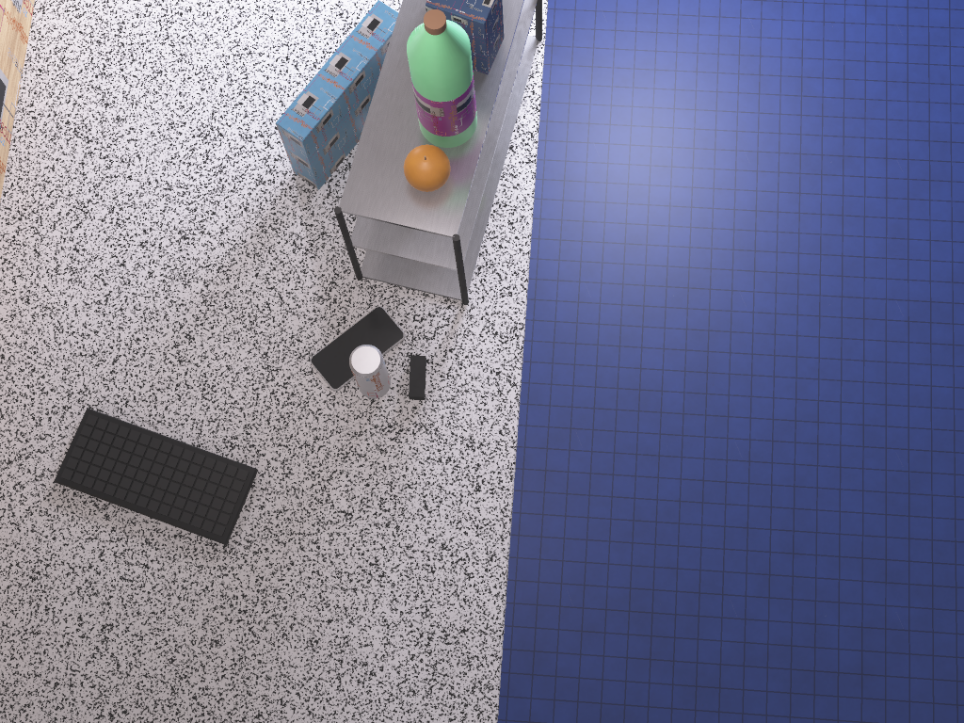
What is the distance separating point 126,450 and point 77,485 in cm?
9.5

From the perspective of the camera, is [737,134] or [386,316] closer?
[386,316]

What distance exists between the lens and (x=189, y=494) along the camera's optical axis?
2539mm

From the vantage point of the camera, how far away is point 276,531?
253.1cm

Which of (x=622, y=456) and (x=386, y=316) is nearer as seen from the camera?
(x=386, y=316)

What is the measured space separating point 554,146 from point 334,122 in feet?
3.183

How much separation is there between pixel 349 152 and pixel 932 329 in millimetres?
1336

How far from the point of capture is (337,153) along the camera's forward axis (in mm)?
2670

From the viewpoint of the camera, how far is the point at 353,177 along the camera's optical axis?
238.6 cm

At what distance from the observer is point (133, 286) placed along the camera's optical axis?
2.660 meters

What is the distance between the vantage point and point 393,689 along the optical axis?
2.452 meters

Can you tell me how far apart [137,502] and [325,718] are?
17.95 inches

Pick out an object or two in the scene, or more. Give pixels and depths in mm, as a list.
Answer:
- keyboard (156, 475): 2550 mm
- bottle (442, 80): 2183 mm

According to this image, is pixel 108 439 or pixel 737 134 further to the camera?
pixel 737 134

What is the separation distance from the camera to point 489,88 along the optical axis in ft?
7.938

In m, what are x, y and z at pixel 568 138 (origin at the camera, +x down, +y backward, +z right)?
(-0.484, -3.464, 0.187)

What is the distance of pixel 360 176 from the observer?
2386 mm

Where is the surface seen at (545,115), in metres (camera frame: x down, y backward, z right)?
(-0.538, -3.482, 0.139)
